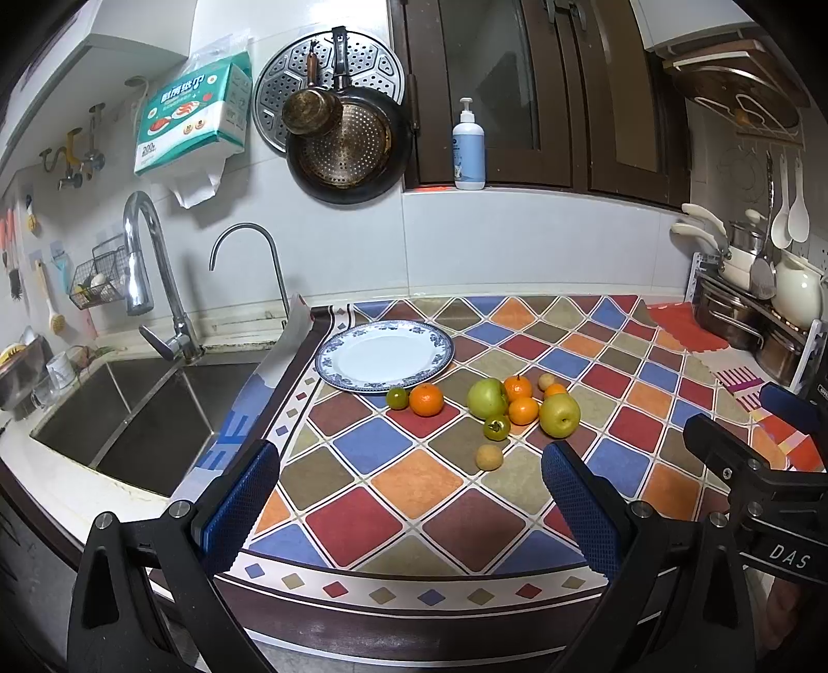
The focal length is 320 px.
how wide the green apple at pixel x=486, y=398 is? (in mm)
44 mm
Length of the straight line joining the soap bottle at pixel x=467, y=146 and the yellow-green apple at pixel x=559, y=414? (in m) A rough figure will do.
0.48 m
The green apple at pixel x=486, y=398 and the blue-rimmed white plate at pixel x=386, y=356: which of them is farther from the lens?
the blue-rimmed white plate
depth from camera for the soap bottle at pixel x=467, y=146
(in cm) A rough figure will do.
49 cm
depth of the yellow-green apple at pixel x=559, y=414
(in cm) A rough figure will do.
31 cm
